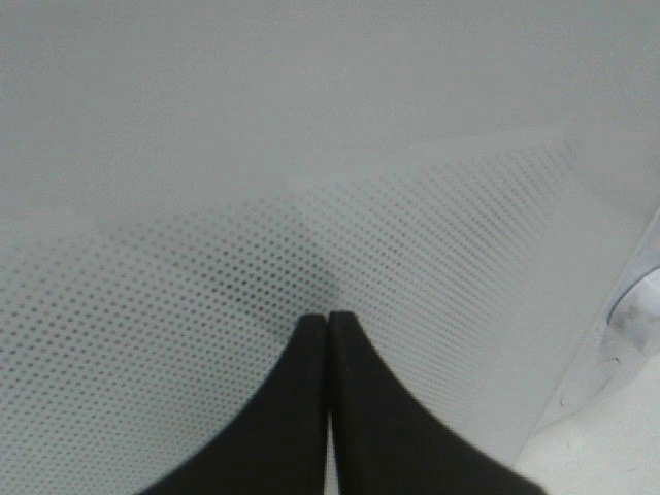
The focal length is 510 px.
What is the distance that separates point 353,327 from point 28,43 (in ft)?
0.257

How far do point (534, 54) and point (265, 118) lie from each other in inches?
2.88

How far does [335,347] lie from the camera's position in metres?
0.099

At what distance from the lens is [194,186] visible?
0.107 m

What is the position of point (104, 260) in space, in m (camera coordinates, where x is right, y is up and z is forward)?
(-0.046, -0.007, 0.105)

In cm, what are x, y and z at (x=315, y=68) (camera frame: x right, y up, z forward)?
(-0.3, 3.3, 10.7)

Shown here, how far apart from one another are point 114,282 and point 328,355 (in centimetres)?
4.8

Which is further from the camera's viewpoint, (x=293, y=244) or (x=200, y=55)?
(x=293, y=244)

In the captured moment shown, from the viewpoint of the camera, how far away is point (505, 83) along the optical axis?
132mm

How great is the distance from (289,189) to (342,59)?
0.102 feet

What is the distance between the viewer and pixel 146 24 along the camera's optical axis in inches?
3.56

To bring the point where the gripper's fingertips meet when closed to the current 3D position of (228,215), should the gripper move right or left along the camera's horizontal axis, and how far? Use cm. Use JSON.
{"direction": "left", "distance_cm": 2.2}

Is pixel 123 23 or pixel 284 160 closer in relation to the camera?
pixel 123 23

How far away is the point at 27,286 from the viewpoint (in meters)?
0.100

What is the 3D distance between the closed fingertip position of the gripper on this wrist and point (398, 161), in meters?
0.052

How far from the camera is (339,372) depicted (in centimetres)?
9.1

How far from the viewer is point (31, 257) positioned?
98 mm

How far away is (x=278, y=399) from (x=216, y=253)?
44 mm

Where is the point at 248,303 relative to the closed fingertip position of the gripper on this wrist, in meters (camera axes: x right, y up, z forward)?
(-0.020, 0.012, 0.006)

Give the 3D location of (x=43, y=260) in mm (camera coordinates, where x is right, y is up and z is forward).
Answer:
(-55, -7, 99)

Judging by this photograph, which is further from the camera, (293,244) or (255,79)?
(293,244)

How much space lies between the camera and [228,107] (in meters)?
0.103

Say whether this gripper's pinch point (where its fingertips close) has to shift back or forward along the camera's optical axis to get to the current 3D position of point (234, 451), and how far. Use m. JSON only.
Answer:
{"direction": "back", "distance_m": 0.053}

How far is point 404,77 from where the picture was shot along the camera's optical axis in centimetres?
11.8

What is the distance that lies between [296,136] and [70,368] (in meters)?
0.070
